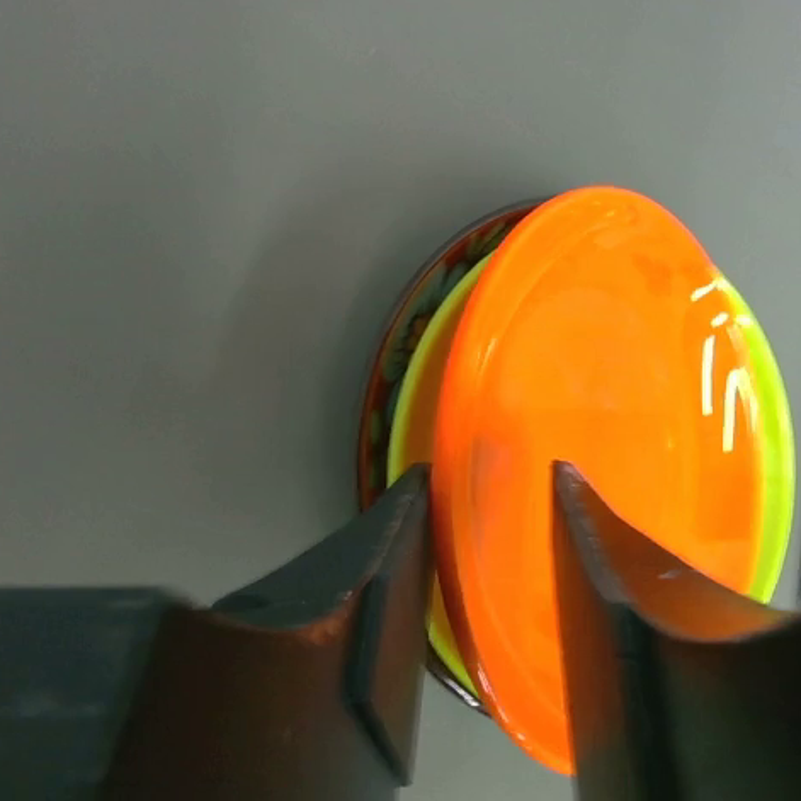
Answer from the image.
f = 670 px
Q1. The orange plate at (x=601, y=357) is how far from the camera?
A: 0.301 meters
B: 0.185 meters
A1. B

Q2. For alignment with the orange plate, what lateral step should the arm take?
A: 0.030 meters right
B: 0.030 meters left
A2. A

